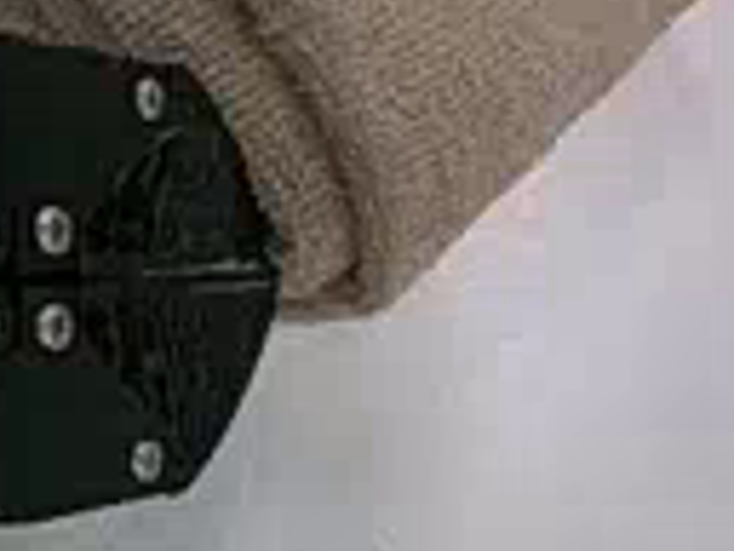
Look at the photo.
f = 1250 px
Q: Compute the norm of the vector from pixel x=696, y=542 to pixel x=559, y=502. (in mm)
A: Close to 45 mm.
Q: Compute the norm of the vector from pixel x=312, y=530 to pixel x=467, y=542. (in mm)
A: Close to 36 mm.
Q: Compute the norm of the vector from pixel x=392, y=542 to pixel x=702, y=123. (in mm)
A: Close to 164 mm.
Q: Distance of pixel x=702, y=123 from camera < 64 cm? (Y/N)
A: Y.
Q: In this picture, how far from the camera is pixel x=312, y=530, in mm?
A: Depth: 241 mm.
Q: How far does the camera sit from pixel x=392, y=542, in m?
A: Pixel x=392, y=542 sits about 0.250 m away.
